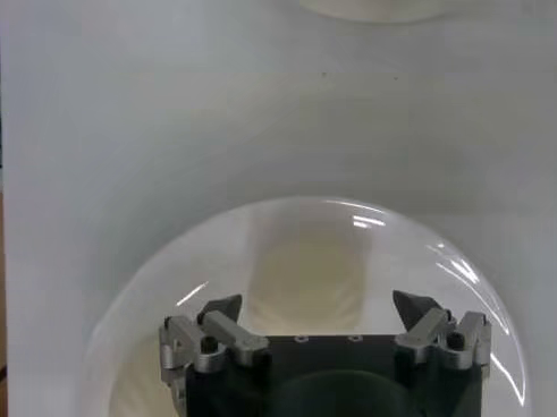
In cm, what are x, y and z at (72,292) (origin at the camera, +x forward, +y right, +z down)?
(27.3, -14.6, 6.0)

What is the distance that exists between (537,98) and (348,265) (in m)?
0.19

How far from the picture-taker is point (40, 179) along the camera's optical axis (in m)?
0.27

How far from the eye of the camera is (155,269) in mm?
245

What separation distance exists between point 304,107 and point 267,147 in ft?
0.13

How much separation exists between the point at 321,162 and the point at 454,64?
12.0cm

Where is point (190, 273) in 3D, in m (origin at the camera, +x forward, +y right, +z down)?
(0.251, -0.058, 0.043)

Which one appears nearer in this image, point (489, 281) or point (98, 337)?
point (98, 337)

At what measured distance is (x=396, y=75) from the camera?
26.4 cm

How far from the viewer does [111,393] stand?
258 mm

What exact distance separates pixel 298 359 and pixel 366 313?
0.422 feet

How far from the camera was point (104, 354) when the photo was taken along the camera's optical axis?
251mm

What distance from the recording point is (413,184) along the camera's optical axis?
0.27 m

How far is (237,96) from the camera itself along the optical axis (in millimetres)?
265

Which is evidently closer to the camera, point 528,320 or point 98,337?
point 98,337

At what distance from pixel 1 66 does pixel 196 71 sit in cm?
13.1

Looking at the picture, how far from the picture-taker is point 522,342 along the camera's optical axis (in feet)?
0.90

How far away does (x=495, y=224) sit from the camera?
0.883ft

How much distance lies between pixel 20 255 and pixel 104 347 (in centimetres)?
9.1

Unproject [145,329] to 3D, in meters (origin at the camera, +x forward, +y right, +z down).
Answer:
(0.255, -0.089, 0.081)
